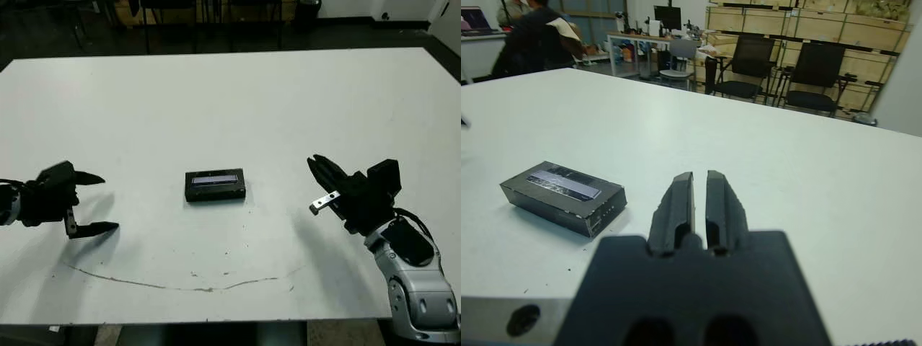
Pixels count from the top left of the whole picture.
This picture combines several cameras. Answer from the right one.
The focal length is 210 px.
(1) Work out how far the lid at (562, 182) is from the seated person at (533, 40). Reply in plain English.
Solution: I get 2.312 metres.
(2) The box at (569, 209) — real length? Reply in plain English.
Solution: Looks like 0.124 metres.
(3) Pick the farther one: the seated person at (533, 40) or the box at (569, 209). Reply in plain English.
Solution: The seated person sits farther back.
